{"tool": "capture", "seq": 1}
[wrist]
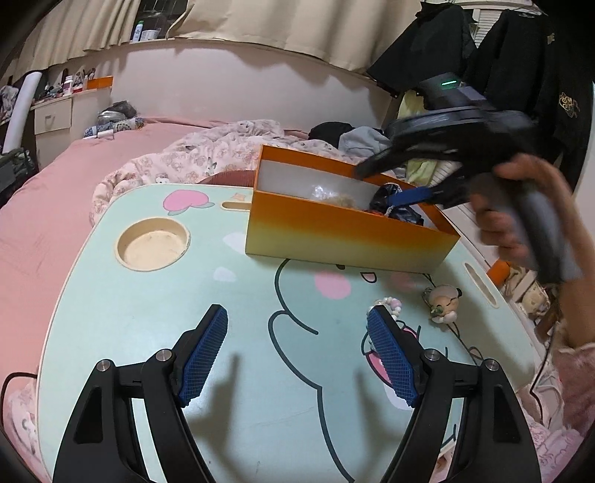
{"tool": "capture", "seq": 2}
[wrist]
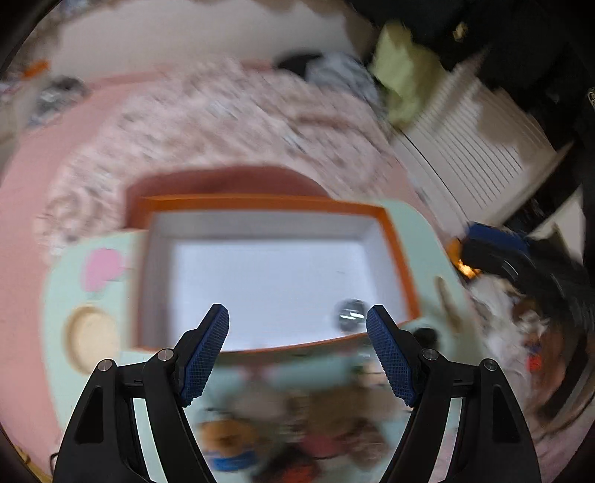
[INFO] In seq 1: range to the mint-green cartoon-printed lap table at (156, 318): 14.7 centimeters
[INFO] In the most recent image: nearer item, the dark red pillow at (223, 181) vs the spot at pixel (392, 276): the spot at pixel (392, 276)
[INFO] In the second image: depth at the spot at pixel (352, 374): 21.2 centimeters
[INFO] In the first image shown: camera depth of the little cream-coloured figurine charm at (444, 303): 19.9 centimeters
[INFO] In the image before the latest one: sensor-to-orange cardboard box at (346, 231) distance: 21.2 centimeters
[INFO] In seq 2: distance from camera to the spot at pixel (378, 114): 91.6 centimeters
